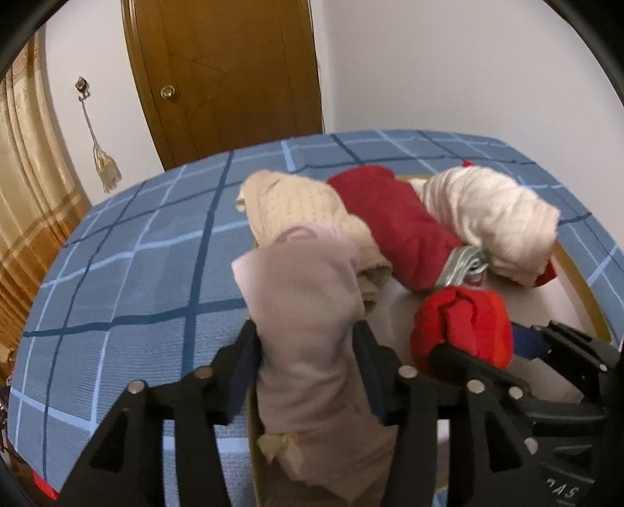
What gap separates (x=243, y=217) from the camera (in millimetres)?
266

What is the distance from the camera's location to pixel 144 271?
22.4cm

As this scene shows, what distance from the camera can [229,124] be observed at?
3.373 feet

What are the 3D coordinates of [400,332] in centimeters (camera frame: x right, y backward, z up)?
(6.6, -15.2, -4.5)

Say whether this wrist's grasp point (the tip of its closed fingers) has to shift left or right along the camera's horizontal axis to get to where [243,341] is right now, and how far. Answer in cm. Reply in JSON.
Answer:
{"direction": "left", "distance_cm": 2.6}

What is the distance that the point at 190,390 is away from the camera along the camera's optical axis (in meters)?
0.065

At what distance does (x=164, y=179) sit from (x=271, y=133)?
93.2 centimetres

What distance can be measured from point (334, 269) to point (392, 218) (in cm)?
8.5

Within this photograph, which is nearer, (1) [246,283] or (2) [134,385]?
(2) [134,385]

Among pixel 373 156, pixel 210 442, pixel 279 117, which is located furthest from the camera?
pixel 279 117

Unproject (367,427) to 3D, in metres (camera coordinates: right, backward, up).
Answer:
(0.031, -0.097, -0.080)

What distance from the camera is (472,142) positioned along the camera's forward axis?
42.7 centimetres

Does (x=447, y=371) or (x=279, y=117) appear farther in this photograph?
(x=279, y=117)

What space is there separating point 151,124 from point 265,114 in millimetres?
598

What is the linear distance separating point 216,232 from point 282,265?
0.167 meters

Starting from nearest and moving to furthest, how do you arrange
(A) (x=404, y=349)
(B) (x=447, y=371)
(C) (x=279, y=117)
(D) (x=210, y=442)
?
(D) (x=210, y=442)
(B) (x=447, y=371)
(A) (x=404, y=349)
(C) (x=279, y=117)

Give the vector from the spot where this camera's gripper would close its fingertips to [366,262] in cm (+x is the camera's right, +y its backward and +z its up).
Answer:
(3.8, -1.4, 3.8)

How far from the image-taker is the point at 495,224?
12.2 cm

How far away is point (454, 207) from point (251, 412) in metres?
0.192

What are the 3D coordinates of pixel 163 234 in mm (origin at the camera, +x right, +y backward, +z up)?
(-181, -266, 43)

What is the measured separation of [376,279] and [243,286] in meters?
0.091

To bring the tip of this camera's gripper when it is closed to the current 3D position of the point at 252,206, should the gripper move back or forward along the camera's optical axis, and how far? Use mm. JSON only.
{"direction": "forward", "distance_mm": 47}

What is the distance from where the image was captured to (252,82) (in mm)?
912

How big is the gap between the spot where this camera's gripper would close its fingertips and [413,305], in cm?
8.8

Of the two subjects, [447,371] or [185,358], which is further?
[185,358]

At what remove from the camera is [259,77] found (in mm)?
910

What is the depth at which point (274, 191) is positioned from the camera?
165mm
